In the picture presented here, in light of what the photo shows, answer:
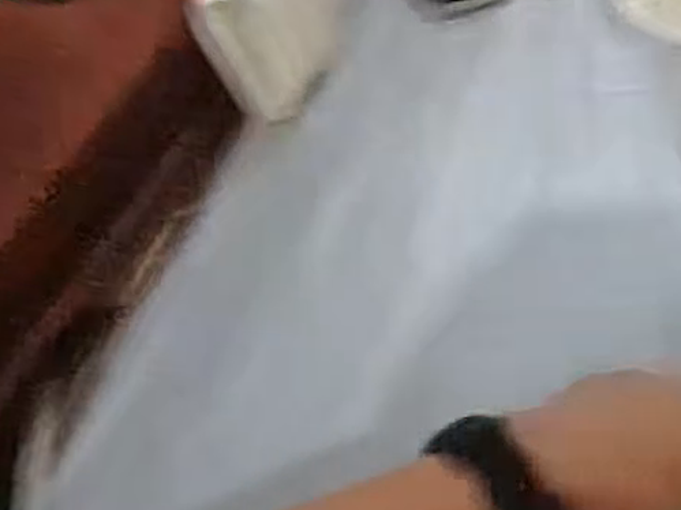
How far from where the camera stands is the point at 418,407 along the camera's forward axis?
55.4 centimetres

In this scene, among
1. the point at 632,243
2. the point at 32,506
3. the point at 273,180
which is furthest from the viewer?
the point at 273,180

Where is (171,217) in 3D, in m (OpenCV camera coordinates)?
(-0.102, -0.023, 0.632)

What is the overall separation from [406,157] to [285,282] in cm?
13.7

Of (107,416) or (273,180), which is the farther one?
(273,180)

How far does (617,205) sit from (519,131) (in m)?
0.11

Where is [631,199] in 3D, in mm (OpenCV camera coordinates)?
(195, -38, 618)

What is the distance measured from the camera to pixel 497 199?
0.64 meters

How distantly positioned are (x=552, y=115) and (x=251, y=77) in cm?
22.0

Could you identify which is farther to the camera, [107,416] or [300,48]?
[300,48]

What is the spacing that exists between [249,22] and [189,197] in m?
0.12

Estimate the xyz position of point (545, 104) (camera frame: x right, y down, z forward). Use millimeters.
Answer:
(157, -116, 716)

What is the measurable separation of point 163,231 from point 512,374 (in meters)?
0.23

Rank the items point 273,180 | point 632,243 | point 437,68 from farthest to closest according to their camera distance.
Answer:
point 437,68 → point 273,180 → point 632,243

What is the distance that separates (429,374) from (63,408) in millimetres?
197

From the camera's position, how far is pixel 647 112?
0.70 m

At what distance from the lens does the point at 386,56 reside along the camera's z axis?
759 mm

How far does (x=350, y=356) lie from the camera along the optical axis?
57.3 centimetres

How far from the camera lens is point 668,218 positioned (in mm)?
601

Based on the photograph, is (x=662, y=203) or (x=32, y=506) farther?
(x=662, y=203)

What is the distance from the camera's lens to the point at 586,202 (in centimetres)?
62.6

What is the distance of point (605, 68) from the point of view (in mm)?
735

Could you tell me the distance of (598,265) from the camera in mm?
594
